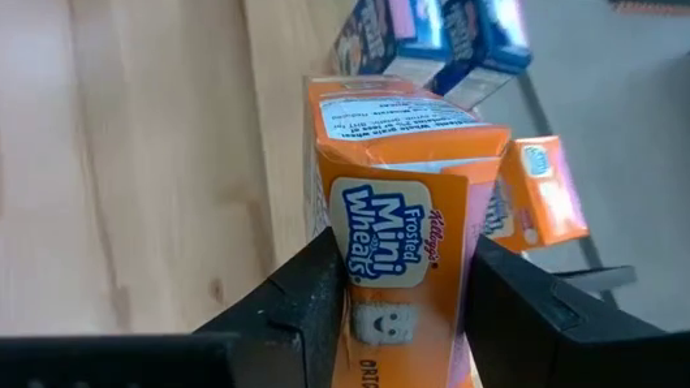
Tell me which of the surface at 412,181 and the surface at 686,141 sits nearer to the lens. Reply in plain English. Comparing how far the surface at 412,181 and the surface at 686,141 are from the camera, the nearer is the surface at 412,181.
How far back from the lens is the orange cereal box at 391,206? Reply in plain English. The scene depth at the orange cereal box at 391,206 is 0.085 m.
How far does the surface at 569,231 sit from the orange cereal box at 391,206? Reply in plain English. The distance separating the orange cereal box at 391,206 and the surface at 569,231 is roughly 0.230 m.
Which is the more faraway one, the surface at 573,139 or the surface at 436,189? Reply in plain English. As for the surface at 573,139 and the surface at 436,189, the farther away is the surface at 573,139.
Need to know how much deeper the surface at 603,136 is than the surface at 294,17. Reply in plain English. With the surface at 294,17 set to zero depth, the surface at 603,136 sits at 1.445 m.
